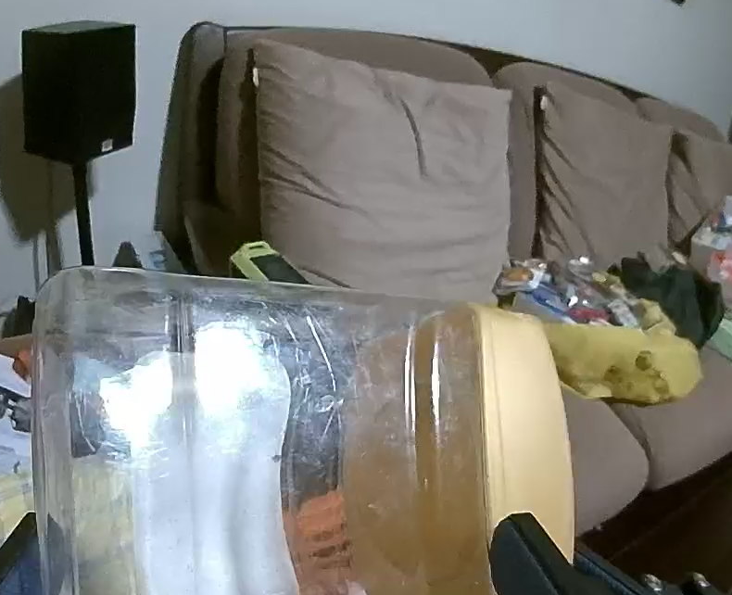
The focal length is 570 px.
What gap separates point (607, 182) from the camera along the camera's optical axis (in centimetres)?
130.4

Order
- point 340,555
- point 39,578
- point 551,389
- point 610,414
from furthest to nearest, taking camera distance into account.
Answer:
point 610,414, point 551,389, point 340,555, point 39,578

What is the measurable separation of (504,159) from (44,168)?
3.006ft

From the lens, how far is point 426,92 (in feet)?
3.44

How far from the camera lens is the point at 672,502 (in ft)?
4.34

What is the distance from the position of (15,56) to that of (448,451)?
1073mm

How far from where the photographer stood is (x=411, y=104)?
3.358ft

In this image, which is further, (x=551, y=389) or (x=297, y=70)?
(x=297, y=70)

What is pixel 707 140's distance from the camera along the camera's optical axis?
1.54m

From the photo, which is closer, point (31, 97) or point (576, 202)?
point (31, 97)

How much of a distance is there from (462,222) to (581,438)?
0.45 m

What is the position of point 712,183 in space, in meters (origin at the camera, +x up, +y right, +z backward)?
(0.386, 1.109, -1.559)

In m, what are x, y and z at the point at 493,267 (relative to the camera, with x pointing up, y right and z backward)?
(0.062, 0.251, -1.107)

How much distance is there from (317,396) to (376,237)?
0.84 meters

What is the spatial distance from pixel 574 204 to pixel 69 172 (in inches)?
42.85

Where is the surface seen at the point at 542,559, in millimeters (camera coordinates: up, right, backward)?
(-45, 33, -92)

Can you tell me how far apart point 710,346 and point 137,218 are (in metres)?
1.33

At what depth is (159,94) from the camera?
1.02 meters

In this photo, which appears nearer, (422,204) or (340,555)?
(340,555)

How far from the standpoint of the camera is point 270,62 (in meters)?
0.90

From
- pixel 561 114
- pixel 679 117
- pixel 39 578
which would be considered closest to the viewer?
pixel 39 578

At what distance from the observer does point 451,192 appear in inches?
41.60

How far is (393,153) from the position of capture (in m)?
0.99
